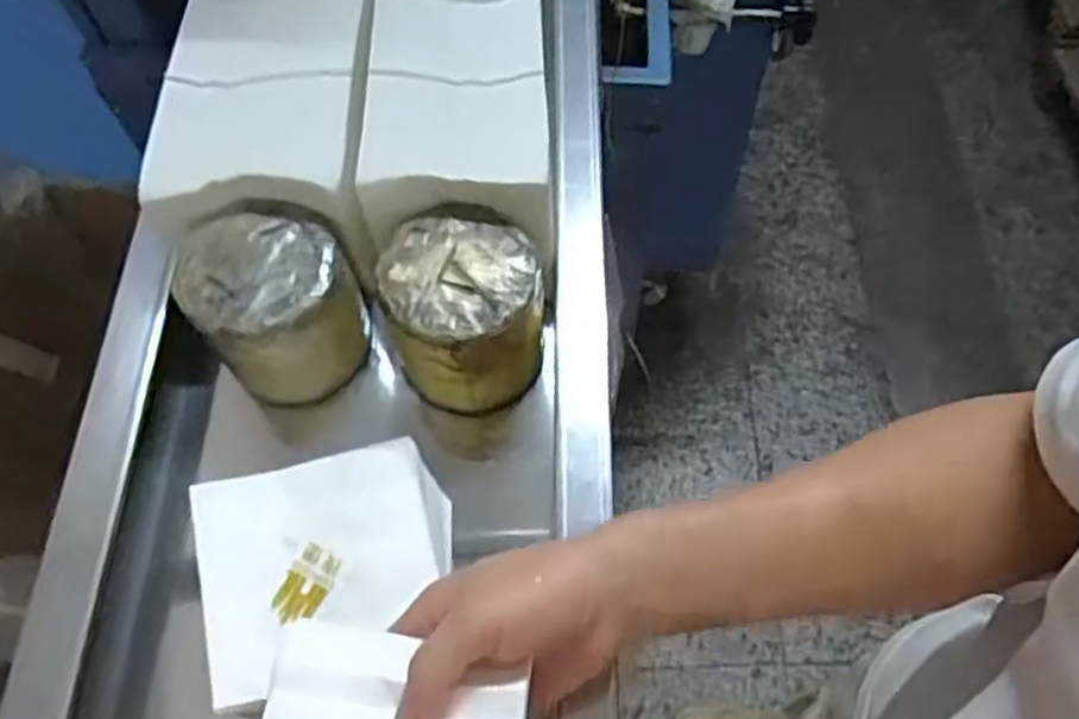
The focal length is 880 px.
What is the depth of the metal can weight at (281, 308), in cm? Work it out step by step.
Edges: (172, 298), (364, 298)
True size ≈ 11.9 cm
Size in pixels = 364 − 172 = 192 px
Distance = focal length × true size / size in pixels = 880 × 11.9 / 192 = 54.5 cm
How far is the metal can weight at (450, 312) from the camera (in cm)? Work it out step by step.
Edges: (462, 212), (463, 416)
True size ≈ 12.8 cm
Size in pixels = √((463 − 462)² + (416 − 212)²) = 204 px
Distance = focal length × true size / size in pixels = 880 × 12.8 / 204 = 55.2 cm
